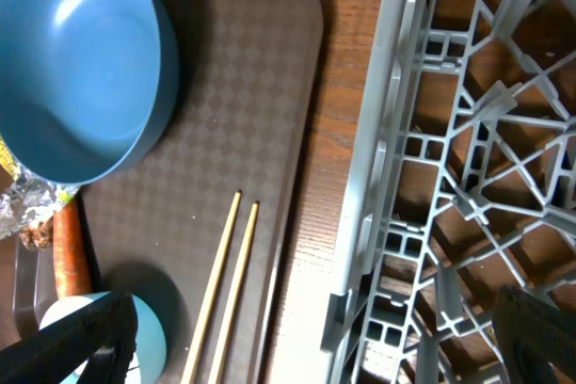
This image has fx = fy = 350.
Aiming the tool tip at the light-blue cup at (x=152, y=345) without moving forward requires 153 millimetres left and 189 millimetres down.
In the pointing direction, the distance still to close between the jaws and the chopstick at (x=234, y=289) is 163 millimetres.
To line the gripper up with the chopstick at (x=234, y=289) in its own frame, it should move 73 millimetres left and 131 millimetres down.
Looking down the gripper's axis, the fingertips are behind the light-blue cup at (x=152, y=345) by 155 millimetres.
